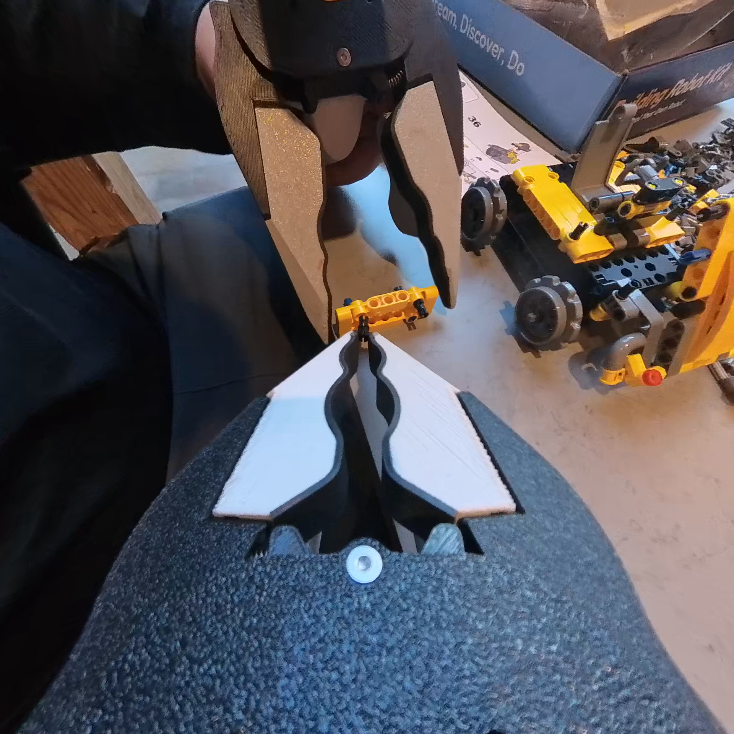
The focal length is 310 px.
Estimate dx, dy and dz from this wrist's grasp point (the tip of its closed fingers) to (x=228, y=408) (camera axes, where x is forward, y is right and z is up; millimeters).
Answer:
(83, -105, -46)

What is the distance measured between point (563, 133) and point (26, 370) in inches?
15.58

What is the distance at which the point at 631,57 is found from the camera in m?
0.224

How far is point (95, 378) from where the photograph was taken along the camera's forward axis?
17.1 cm

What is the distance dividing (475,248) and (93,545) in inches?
11.14

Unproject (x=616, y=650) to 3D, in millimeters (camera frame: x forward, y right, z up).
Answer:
(43, 35, -39)

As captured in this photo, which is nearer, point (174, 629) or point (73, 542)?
point (174, 629)

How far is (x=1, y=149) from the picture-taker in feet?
0.826

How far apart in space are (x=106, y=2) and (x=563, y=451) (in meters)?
0.358

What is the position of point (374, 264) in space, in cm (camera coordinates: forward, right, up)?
(20.3, 0.5, 6.7)

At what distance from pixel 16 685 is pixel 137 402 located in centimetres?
13.8

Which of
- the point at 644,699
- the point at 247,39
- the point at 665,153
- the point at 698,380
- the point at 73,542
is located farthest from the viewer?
the point at 665,153

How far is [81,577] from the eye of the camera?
156 mm

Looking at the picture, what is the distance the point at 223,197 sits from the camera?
0.333m

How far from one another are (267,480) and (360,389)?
97mm

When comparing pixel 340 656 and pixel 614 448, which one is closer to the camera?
pixel 340 656

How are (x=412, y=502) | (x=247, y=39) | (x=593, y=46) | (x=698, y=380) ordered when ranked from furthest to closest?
1. (x=593, y=46)
2. (x=698, y=380)
3. (x=247, y=39)
4. (x=412, y=502)

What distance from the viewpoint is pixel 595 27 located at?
0.724 feet

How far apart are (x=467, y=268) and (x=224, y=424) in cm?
20.5

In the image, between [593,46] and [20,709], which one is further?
[593,46]

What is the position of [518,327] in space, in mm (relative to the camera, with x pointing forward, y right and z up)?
(179, 88, 23)

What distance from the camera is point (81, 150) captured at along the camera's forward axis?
10.19 inches

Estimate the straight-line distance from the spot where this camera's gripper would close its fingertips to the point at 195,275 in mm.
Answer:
214

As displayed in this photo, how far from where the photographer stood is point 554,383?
17.2 cm

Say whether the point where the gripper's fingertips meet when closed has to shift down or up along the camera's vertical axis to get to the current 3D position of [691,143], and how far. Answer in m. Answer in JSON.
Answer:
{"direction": "up", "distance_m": 0.191}

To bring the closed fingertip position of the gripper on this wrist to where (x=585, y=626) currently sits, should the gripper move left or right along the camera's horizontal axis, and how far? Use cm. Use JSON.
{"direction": "right", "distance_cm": 3.2}

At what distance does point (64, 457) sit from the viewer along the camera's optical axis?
0.148 metres
